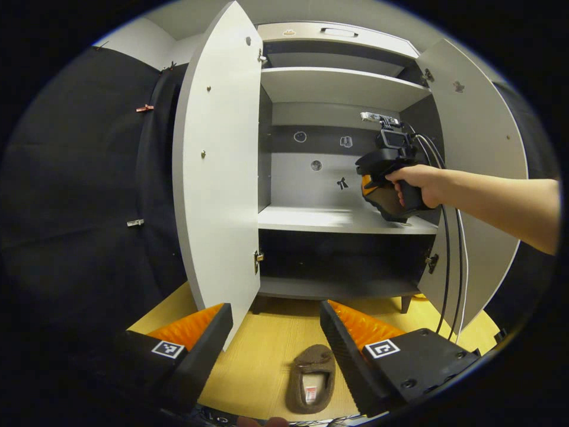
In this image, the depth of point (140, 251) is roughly 78.8 cm.
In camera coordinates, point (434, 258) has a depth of 35.5 cm.
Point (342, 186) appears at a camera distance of 66.1 cm.
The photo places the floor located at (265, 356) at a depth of 32.7 cm.
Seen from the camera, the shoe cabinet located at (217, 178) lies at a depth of 23.1 cm.
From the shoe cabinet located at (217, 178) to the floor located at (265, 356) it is 45.0 cm.
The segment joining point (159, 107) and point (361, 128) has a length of 109.8 cm.
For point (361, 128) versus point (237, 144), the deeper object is point (361, 128).
